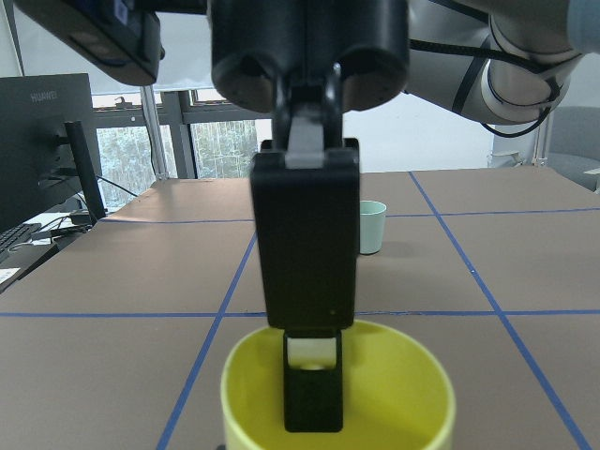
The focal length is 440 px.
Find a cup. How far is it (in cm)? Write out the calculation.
Location: (371, 210)
Edge pixels: (373, 201), (373, 253)
Span in the image = 253 − 201 = 52 px
Physical span ≈ 10.1 cm
Depth = focal length × physical span ÷ span in the image = 440 × 10.1 ÷ 52 = 85.5 cm
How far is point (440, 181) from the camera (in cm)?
123.1
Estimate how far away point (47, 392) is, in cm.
50.8
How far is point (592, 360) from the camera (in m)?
0.511
